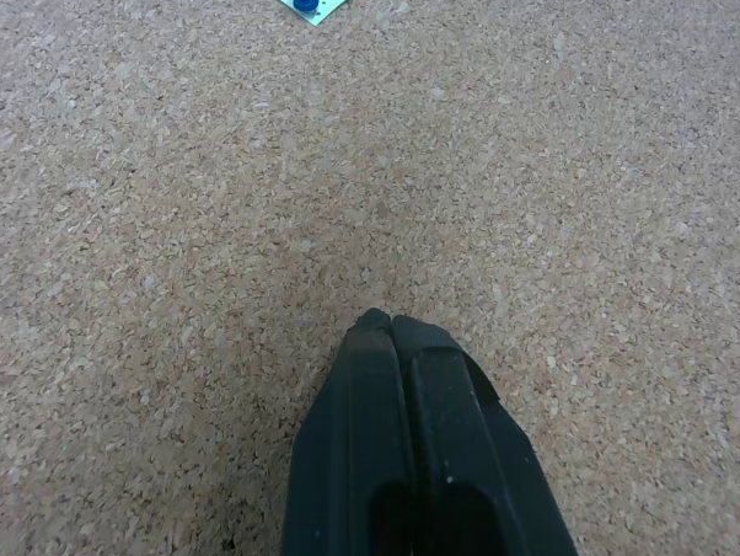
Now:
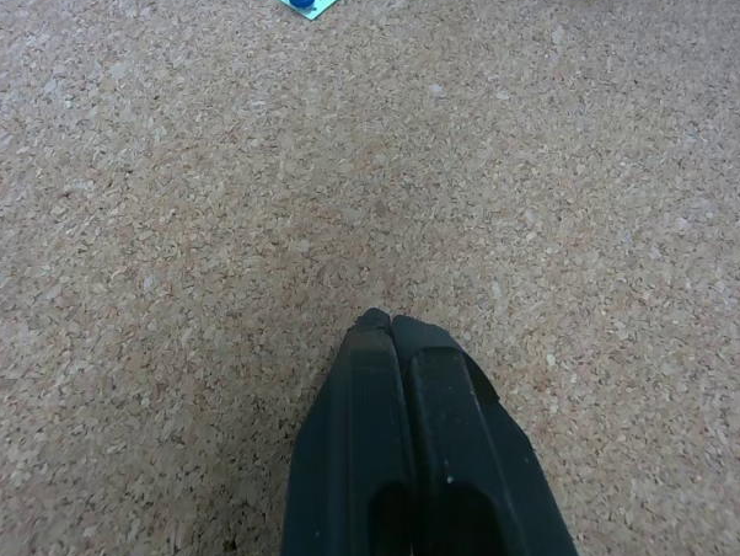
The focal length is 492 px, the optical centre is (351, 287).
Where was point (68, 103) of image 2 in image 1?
[72, 103]
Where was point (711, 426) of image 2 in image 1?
[711, 429]
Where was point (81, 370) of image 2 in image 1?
[81, 367]
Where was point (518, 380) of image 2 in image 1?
[518, 382]
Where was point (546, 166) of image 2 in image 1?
[547, 170]
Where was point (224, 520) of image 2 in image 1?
[222, 519]
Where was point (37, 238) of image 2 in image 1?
[39, 235]
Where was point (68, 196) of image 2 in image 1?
[70, 194]
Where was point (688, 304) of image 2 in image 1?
[689, 308]
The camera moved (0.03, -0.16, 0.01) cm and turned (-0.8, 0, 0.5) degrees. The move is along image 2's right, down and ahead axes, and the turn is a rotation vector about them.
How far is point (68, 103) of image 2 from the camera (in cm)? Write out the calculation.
In image 1: (72, 103)
Lens distortion: small
Without the rotation = (72, 103) rotated by (0.8, 0, -0.5) degrees = (69, 98)
Shift in y = 98 - 103 = -5 px, too small to triangulate
Depth ~ 12.9 cm
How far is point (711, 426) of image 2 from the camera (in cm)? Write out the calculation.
In image 1: (711, 429)
Lens distortion: small
Without the rotation = (711, 429) rotated by (0.8, 0, -0.5) degrees = (711, 418)
Shift in y = 418 - 426 = -8 px, too small to triangulate
Depth ~ 10.6 cm
